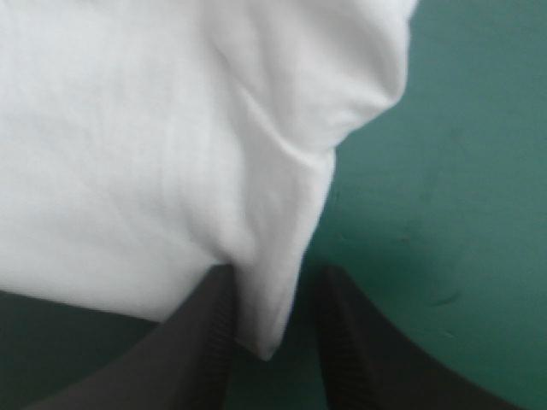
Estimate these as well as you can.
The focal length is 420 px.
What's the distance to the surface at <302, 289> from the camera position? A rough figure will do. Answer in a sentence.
Along the camera's viewing axis, the surface at <302, 289> is 12 cm out.
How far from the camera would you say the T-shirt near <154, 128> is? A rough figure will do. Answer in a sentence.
Along the camera's viewing axis, the T-shirt near <154, 128> is 11 cm out.
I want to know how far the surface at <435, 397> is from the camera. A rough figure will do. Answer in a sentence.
The surface at <435, 397> has a depth from the camera of 6 cm.
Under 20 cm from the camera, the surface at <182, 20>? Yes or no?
yes
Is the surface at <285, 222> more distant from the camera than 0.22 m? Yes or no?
no
